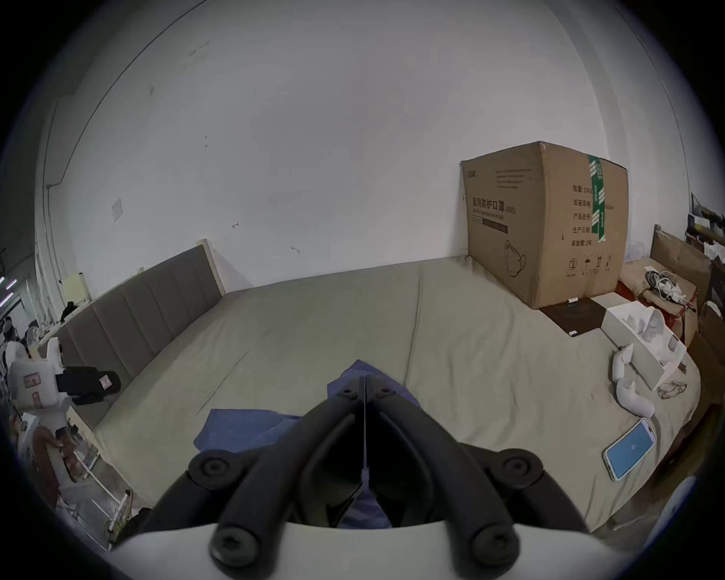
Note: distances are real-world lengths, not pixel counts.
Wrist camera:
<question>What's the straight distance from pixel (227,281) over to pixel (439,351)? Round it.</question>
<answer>130 cm</answer>
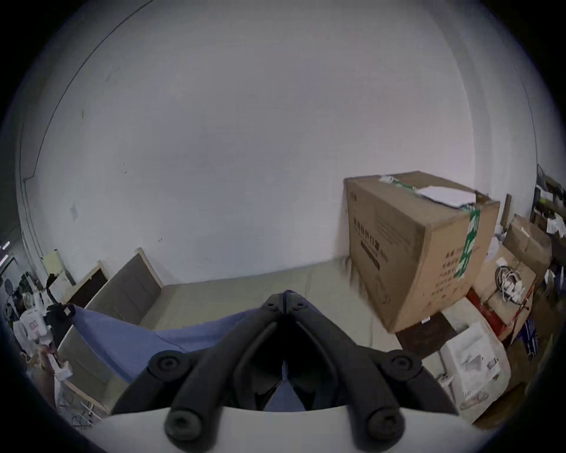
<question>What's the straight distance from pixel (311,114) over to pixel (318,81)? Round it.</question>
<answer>20 cm</answer>
